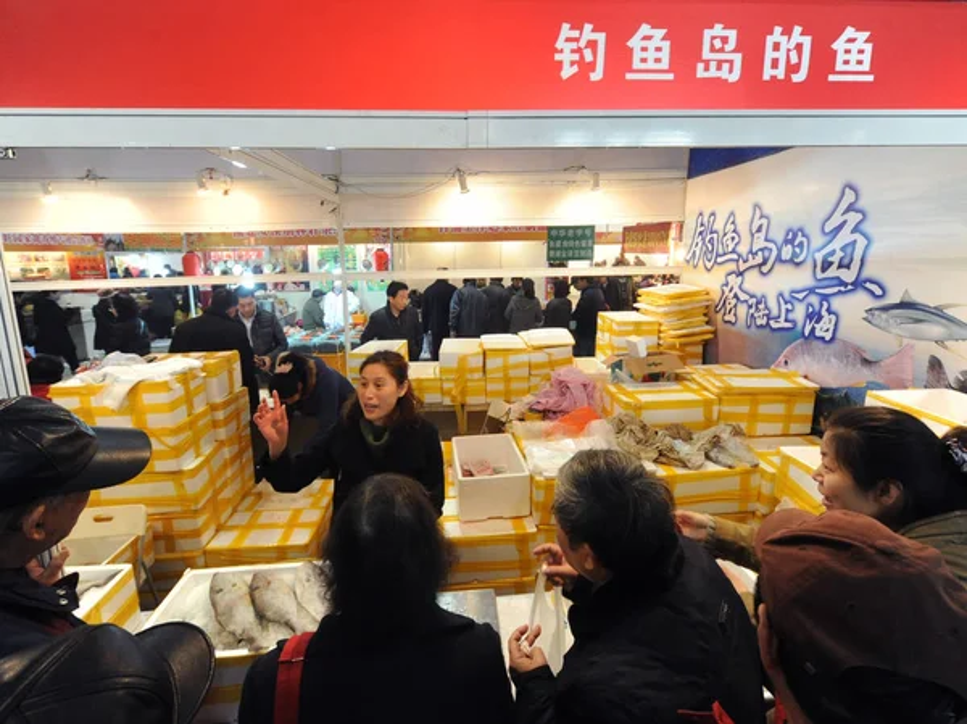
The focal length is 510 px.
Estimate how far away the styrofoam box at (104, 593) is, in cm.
180.7
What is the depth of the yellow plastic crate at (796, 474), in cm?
242.4
